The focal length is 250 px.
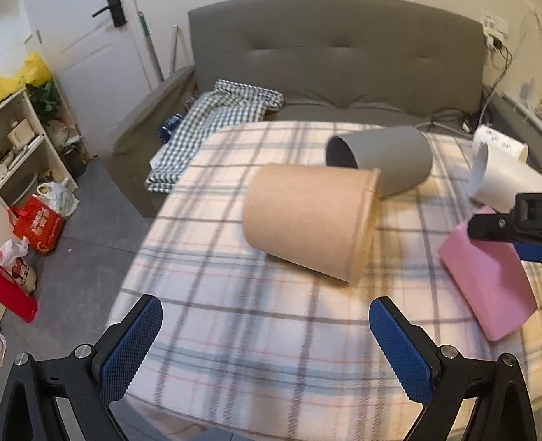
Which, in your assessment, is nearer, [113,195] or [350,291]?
[350,291]

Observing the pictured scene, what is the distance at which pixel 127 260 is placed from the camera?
2.892ft

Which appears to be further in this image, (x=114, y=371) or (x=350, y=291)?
(x=350, y=291)

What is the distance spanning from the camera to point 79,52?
90.6 centimetres

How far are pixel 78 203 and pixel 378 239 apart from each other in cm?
159.5

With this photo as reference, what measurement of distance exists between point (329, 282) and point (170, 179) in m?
0.552

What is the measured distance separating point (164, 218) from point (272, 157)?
0.506ft

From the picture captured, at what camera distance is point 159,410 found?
0.457ft

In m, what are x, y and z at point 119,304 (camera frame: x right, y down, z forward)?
(-0.142, 0.078, 0.199)

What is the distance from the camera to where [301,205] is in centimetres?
15.9

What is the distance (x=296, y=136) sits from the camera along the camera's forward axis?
1.144 ft

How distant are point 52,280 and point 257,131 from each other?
3.926 feet

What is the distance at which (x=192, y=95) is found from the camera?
91.5 centimetres

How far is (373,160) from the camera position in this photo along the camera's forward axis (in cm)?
20.2

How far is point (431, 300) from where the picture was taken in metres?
0.172

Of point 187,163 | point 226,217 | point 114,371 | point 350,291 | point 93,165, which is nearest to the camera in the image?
point 114,371

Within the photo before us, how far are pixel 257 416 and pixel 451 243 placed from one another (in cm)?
19.6

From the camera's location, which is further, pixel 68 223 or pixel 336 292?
pixel 68 223

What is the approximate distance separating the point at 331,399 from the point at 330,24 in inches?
38.31

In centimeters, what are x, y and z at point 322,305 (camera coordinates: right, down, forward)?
(3.9, 6.5, 18.5)

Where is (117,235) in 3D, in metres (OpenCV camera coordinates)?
(-0.679, 0.064, 0.979)

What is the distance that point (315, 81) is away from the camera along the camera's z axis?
32.15 inches

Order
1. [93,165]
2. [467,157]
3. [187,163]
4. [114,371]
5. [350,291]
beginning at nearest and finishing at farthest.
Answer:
[114,371] < [350,291] < [467,157] < [187,163] < [93,165]
